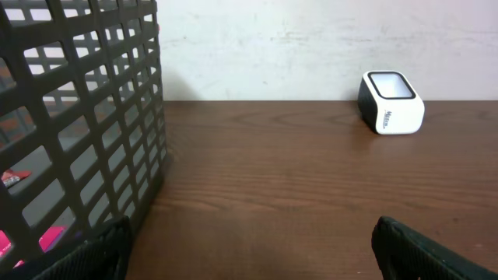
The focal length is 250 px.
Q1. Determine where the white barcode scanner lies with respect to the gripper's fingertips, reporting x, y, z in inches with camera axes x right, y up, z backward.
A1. [9.8, 3.6, -13.7]

